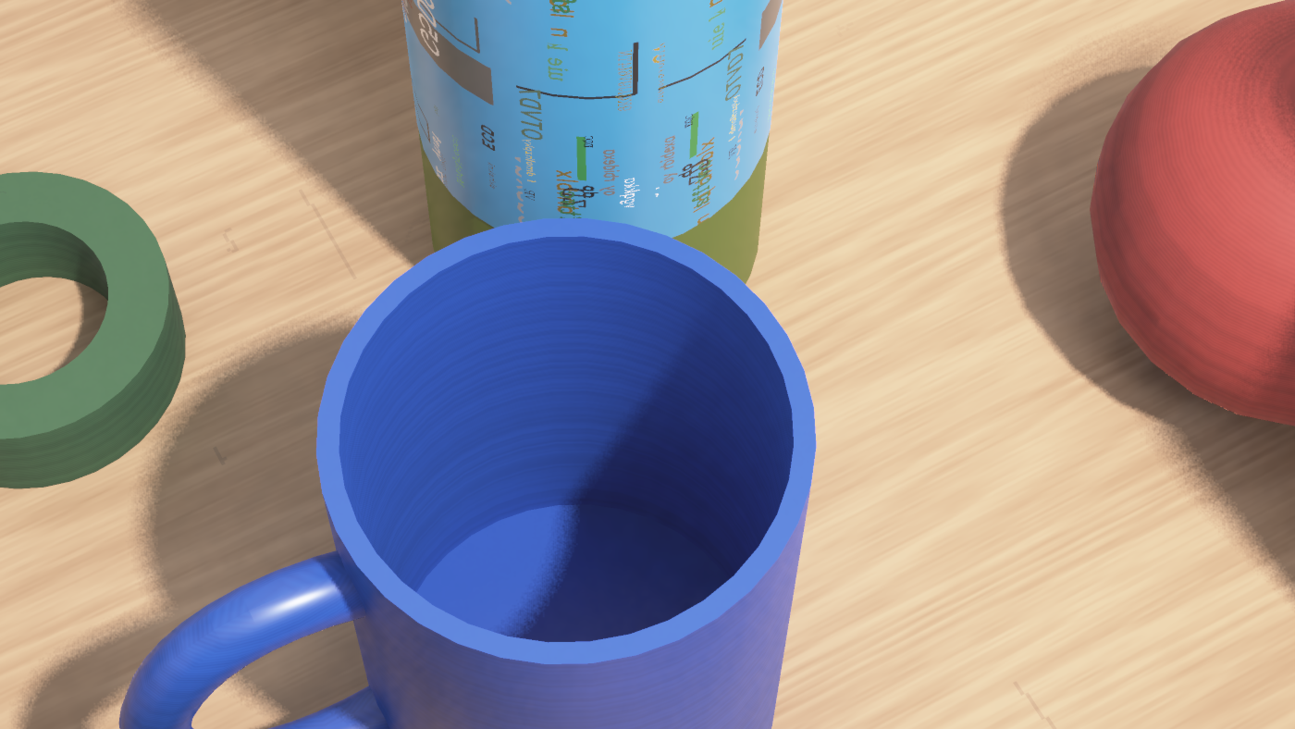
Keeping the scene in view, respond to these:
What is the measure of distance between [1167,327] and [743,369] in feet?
0.286

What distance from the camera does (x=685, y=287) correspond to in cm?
34.8

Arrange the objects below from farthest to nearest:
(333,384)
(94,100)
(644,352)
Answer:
(94,100)
(644,352)
(333,384)

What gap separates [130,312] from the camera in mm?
421

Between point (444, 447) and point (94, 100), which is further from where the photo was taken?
point (94, 100)

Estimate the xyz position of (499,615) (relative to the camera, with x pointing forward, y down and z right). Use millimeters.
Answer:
(412, 42, -25)

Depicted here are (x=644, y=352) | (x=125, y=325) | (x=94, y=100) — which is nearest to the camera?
(x=644, y=352)

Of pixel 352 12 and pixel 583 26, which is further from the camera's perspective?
pixel 352 12

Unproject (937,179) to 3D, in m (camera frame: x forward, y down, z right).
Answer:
(0.459, -0.034, 0.054)

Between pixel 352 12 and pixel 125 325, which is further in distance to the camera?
pixel 352 12

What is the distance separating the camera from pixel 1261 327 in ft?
1.282

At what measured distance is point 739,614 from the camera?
0.324 metres

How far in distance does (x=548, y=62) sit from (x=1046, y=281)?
0.422 ft

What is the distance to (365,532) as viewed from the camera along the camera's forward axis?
36.4 centimetres

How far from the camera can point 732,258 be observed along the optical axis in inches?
16.88

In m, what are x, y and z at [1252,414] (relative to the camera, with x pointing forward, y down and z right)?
(0.412, 0.008, 0.101)

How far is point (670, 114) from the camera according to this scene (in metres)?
0.373

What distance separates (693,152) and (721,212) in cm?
2.6

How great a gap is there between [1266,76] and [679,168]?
0.310 ft

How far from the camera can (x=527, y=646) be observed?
31.6 centimetres

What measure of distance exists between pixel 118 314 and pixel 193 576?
0.046 metres

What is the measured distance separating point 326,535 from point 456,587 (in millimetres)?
26

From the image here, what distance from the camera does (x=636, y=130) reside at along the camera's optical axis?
1.227 ft
